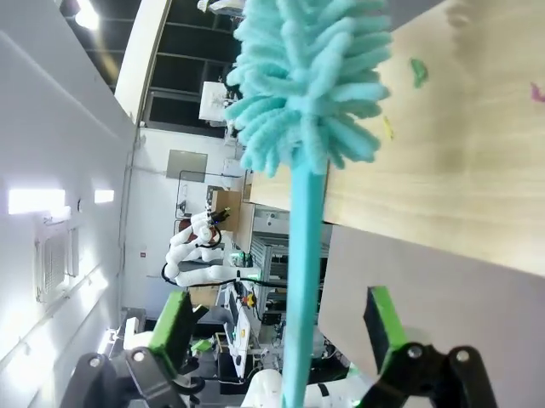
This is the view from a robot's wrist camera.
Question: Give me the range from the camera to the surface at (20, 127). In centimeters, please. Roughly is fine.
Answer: 159 cm.

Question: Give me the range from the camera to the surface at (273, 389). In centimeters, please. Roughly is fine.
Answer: 82 cm.

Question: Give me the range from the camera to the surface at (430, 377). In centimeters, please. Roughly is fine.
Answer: 8 cm.

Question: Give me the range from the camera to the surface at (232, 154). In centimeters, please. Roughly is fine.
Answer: 603 cm.

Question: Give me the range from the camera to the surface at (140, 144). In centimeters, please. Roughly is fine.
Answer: 553 cm.

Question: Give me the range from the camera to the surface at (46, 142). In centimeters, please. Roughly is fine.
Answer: 205 cm.

